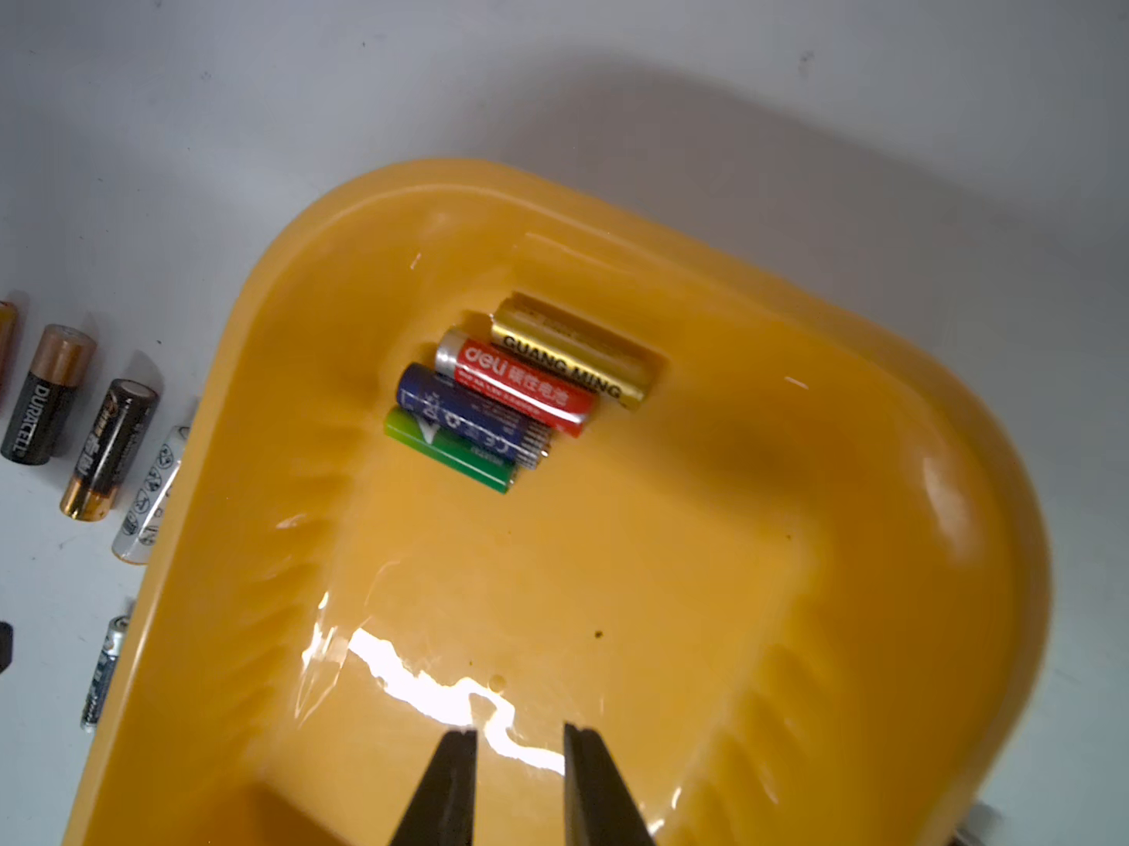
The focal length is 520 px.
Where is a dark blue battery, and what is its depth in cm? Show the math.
Pixel: (514, 436)
Opposite edges: (400, 380), (547, 453)
Apparent span = √((547 − 400)² + (453 − 380)²) = 164 px
True span ≈ 4.8 cm
Distance = focal length × true span ÷ apparent span = 520 × 4.8 ÷ 164 = 15.2 cm
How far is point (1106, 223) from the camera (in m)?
0.133
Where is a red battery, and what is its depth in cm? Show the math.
Pixel: (483, 369)
Opposite edges: (438, 347), (588, 418)
Apparent span = √((588 − 438)² + (418 − 347)²) = 166 px
True span ≈ 4.7 cm
Distance = focal length × true span ÷ apparent span = 520 × 4.7 ÷ 166 = 14.7 cm
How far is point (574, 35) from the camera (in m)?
0.150
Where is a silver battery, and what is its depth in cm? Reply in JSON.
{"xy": [132, 546], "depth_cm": 18.7}
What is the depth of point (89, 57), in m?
0.175
